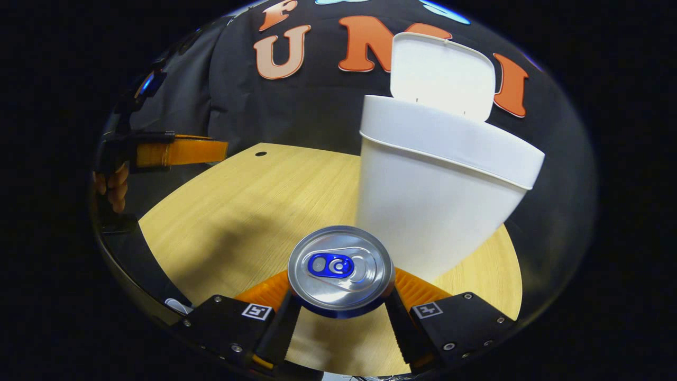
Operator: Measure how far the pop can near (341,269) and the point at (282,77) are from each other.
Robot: Roughly 719 millimeters
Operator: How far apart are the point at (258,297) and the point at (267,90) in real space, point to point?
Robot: Roughly 778 millimeters
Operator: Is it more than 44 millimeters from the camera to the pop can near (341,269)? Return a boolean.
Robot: True
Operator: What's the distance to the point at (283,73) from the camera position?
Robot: Roughly 462 millimeters
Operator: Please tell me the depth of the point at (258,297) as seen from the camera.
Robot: Roughly 81 millimeters
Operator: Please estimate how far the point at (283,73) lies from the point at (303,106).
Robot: Roughly 186 millimeters
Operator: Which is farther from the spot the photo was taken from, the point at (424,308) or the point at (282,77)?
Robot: The point at (282,77)
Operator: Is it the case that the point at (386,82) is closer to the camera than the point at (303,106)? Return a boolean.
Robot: True
